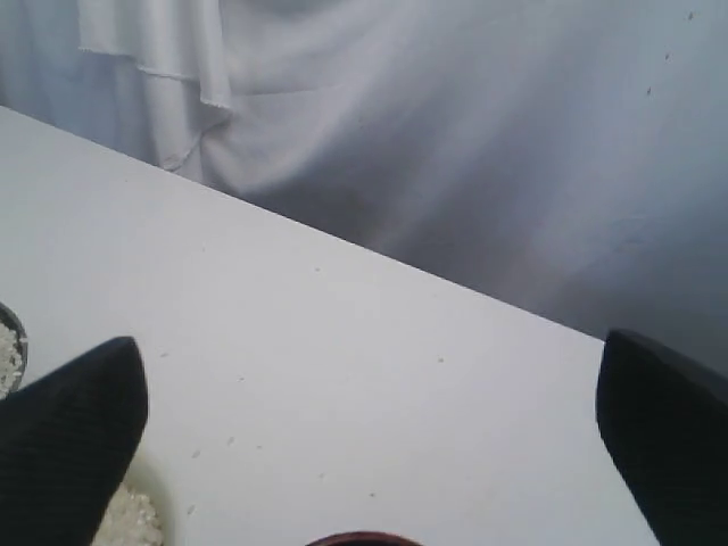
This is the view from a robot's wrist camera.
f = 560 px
Give a pixel on the table, and its distance along the optical axis in cm. Not visible? Then just say "NOT_FOUND".

(229, 441), 29.7 cm

